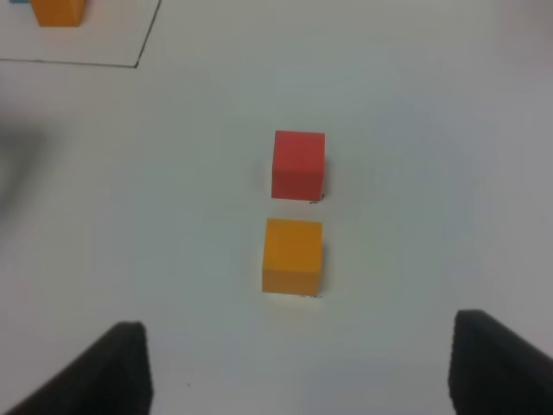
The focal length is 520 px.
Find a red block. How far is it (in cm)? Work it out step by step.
Position in the image: (298, 157)
Edge pixels: (297, 199), (300, 132)
Span in the image = sqrt((300 - 297)^2 + (199 - 132)^2) = 67 px
Physical span ≈ 5.5 cm
Distance = focal length * physical span / span in the image = 520 * 5.5 / 67 = 42.7 cm
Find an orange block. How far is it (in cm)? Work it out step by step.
Position in the image: (292, 257)
Edge pixels: (290, 293), (296, 220)
Span in the image = sqrt((296 - 290)^2 + (293 - 220)^2) = 73 px
Physical span ≈ 5.4 cm
Distance = focal length * physical span / span in the image = 520 * 5.4 / 73 = 38.5 cm
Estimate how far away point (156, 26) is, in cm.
56.1
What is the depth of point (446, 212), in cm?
43.9
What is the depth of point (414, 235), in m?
0.425
